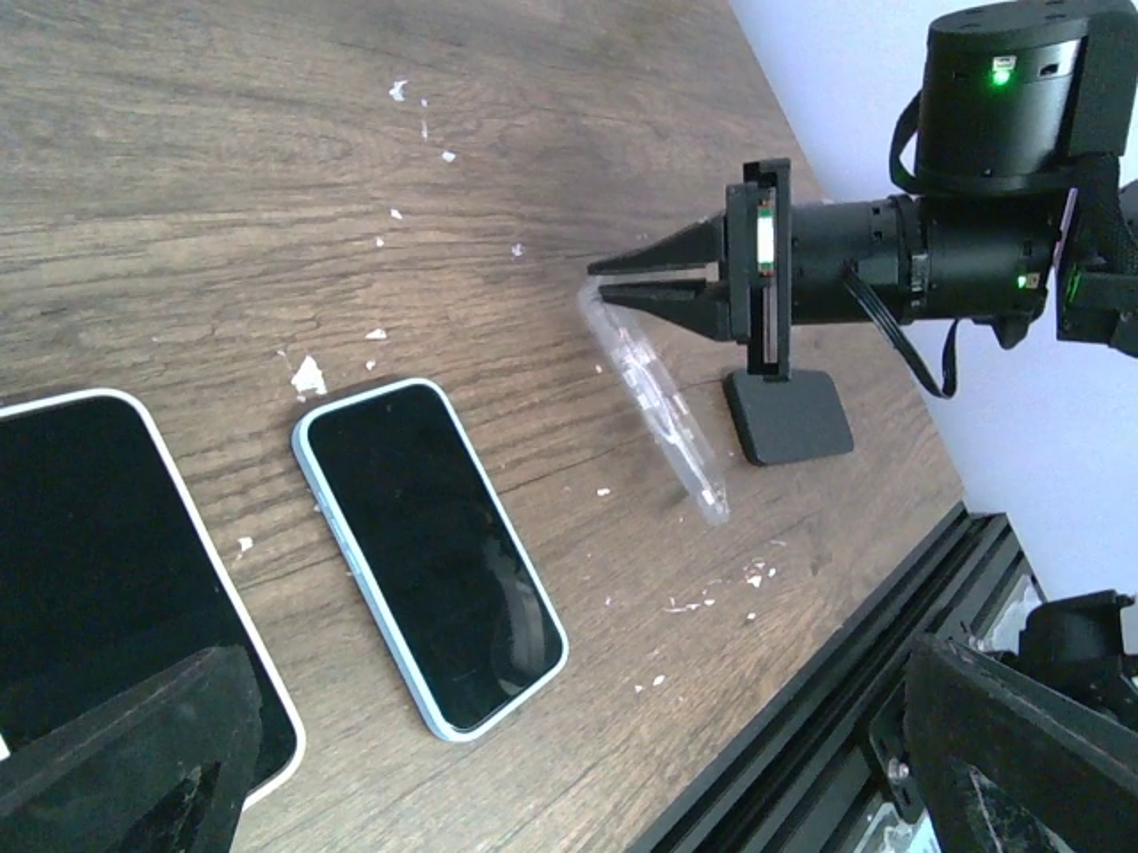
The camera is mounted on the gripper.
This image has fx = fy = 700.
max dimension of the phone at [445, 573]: 151 millimeters
